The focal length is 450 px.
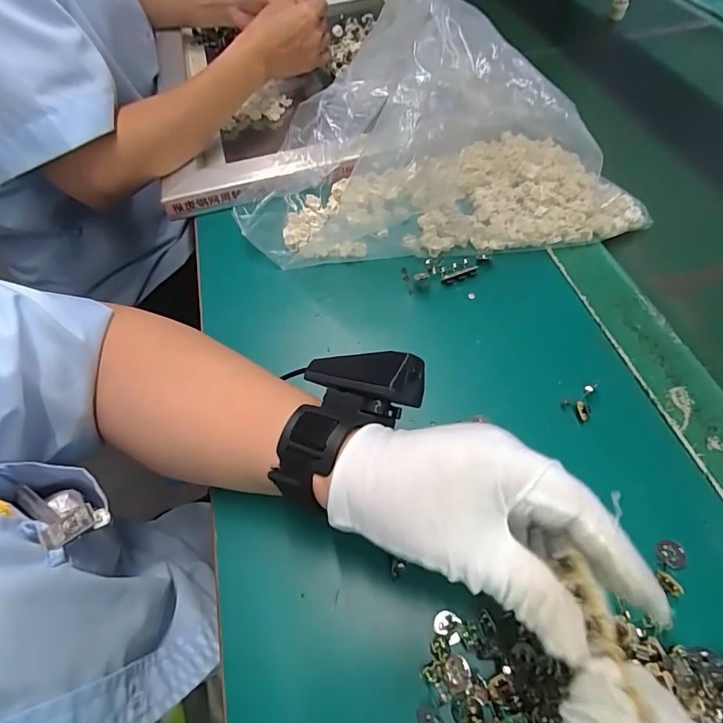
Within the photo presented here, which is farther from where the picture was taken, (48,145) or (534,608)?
(48,145)

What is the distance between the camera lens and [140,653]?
0.24 meters

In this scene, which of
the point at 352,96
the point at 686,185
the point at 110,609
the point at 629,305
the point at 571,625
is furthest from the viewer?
the point at 686,185

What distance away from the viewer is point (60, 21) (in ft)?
1.16

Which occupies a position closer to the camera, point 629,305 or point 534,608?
point 534,608

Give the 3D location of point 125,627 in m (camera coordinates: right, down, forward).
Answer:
(-0.119, 0.134, 0.229)

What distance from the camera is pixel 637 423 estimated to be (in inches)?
11.91

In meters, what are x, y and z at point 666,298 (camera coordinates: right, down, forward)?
(0.300, -0.063, 0.438)

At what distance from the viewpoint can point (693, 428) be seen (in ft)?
0.97

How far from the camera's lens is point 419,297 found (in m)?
0.38

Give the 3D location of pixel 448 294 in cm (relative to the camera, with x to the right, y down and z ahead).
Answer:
(7.4, -5.7, 37.5)

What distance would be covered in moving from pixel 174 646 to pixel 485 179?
452mm

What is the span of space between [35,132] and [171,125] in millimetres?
107

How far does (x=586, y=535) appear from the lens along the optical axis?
17.5 cm

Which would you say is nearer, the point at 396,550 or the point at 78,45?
the point at 396,550

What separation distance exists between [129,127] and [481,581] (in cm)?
45.2

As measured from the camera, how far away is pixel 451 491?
0.599 feet

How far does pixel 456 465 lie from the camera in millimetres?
186

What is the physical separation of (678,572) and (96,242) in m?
0.66

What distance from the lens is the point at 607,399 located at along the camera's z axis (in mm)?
313

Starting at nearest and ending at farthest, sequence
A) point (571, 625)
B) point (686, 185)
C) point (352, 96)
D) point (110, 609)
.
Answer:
1. point (571, 625)
2. point (110, 609)
3. point (352, 96)
4. point (686, 185)

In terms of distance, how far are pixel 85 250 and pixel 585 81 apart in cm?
72.9

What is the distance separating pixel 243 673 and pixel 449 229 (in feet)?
1.29
